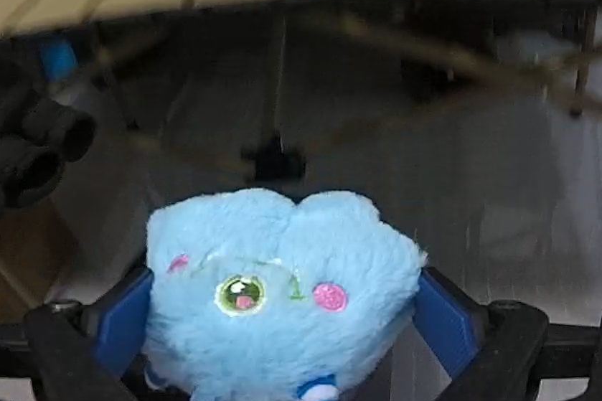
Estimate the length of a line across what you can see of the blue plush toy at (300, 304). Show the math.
Physical span ≈ 6.4 cm
Edge pixels: (150, 299), (411, 309)
Span in the image = √((411 - 150)² + (309 - 299)²) = 261 px
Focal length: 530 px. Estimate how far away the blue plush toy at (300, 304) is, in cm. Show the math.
Depth = focal length · physical span / span in the image = 530 · 6.4 / 261 = 13.0 cm
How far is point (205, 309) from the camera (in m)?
0.12
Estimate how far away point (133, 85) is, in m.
1.14
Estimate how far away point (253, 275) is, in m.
0.12
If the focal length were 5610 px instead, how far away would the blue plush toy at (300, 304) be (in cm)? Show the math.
Depth = focal length · physical span / span in the image = 5610 · 6.4 / 261 = 137.6 cm
